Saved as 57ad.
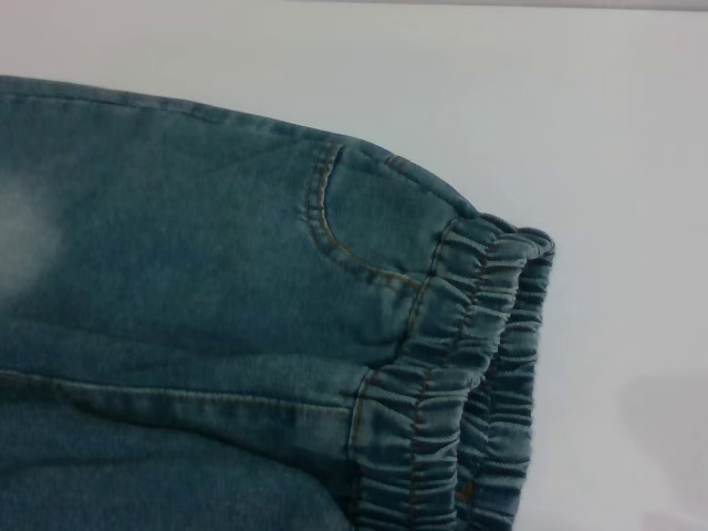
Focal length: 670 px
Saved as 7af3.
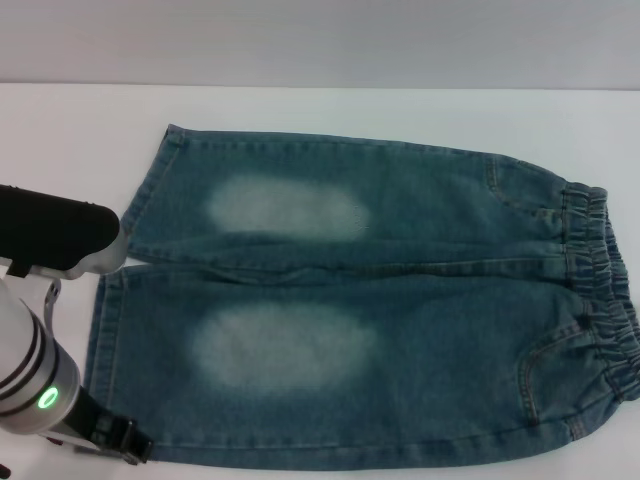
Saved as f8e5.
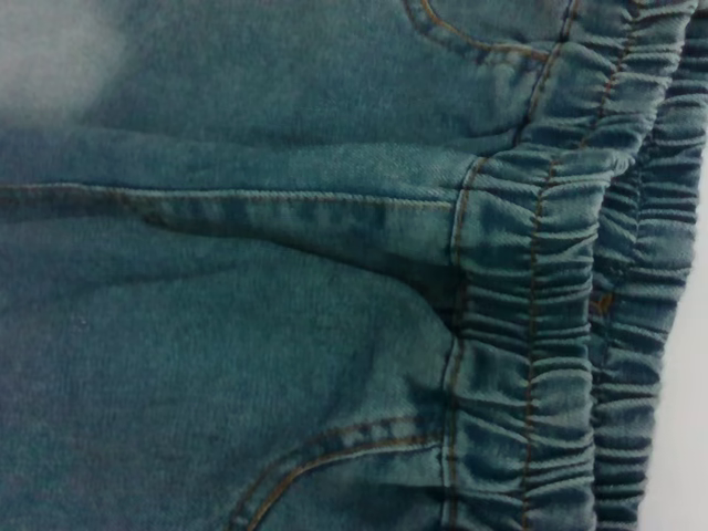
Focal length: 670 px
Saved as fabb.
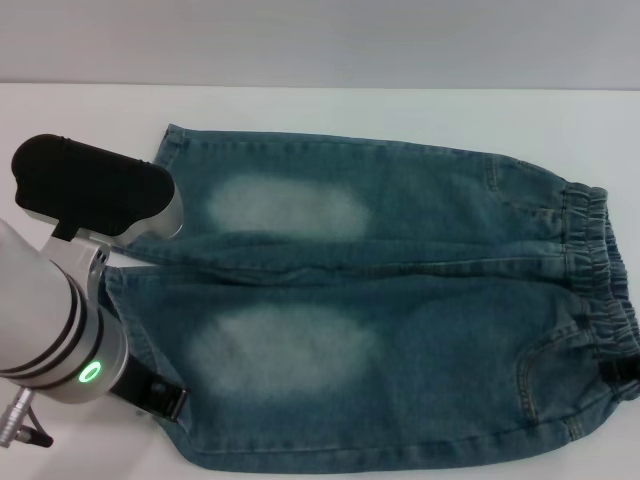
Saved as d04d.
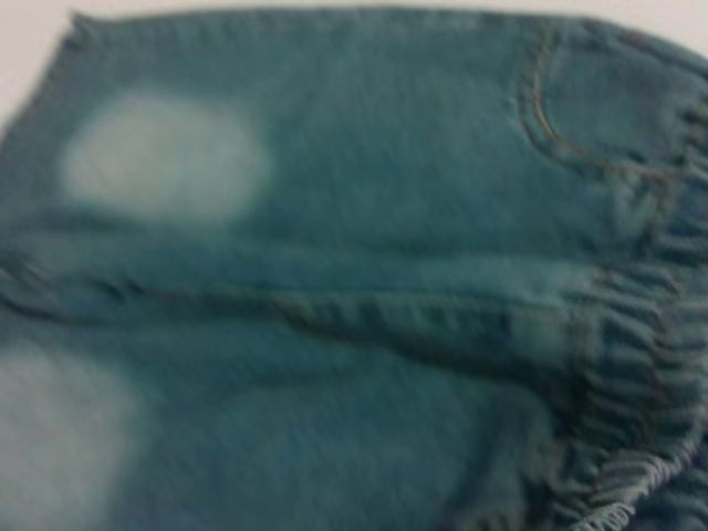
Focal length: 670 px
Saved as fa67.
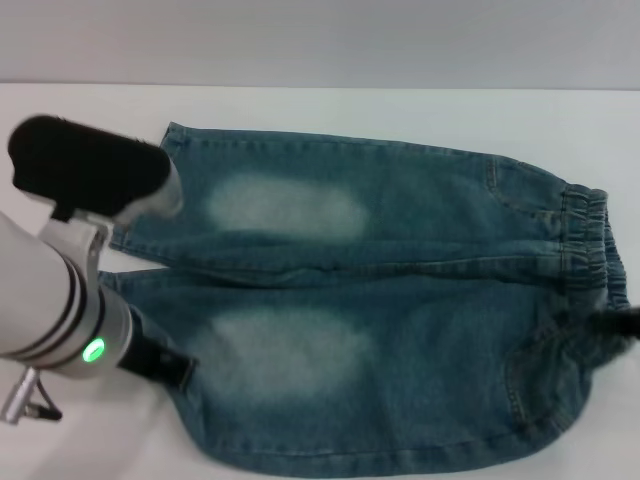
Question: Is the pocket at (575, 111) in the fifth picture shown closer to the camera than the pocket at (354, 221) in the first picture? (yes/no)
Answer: Yes.

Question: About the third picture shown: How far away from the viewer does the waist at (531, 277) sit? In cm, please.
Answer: Roughly 20.6 cm.

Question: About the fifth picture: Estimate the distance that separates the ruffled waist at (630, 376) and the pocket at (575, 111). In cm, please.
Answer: Roughly 13.0 cm.

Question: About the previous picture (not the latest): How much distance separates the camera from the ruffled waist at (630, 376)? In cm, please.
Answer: Roughly 22.3 cm.

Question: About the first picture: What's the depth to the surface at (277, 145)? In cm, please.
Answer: Roughly 38.1 cm.

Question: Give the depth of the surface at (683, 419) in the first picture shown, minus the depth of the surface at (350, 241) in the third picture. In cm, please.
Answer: 6.0 cm.

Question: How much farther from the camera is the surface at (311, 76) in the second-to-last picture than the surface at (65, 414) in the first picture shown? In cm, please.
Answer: 8.9 cm.

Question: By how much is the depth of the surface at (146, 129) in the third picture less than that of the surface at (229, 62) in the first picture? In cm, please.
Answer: 13.5 cm.

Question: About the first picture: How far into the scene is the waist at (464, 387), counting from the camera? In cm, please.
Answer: Roughly 27.1 cm.

